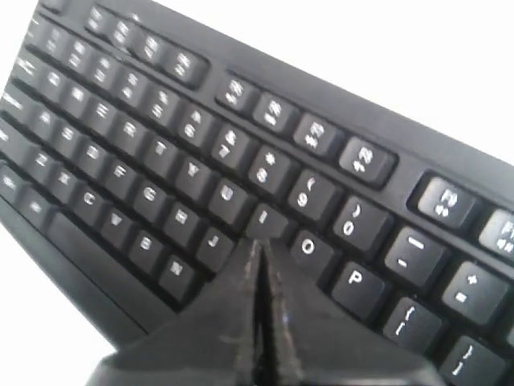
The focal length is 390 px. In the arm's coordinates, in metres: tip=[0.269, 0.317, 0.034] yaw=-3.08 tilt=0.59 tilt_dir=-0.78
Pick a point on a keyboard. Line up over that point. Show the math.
Keyboard: at (161, 142)
Spot straight below the gripper: (288, 274)
Gap right in the image ≈ -0.059 m
Gap up in the image ≈ 0.052 m
Image right, in the arm's axes = (cos(yaw), sin(yaw)) = (cos(-3.08), sin(-3.08)) = (-0.998, -0.062)
Image up, in the arm's axes = (-sin(yaw), cos(yaw)) = (0.062, -0.998)
Move = gap right × image right + gap up × image up = -0.059 × (-0.998, -0.062) + 0.052 × (0.062, -0.998) = (0.062, -0.048) m
Goal = tip + move = (0.269, 0.317) + (0.062, -0.048) = (0.331, 0.269) m
Distance to move = √(0.062² + (-0.048)²) = 0.078 m
Lined up before moving (within 0.02 m)? 0.078 ≥ 0.02, so no
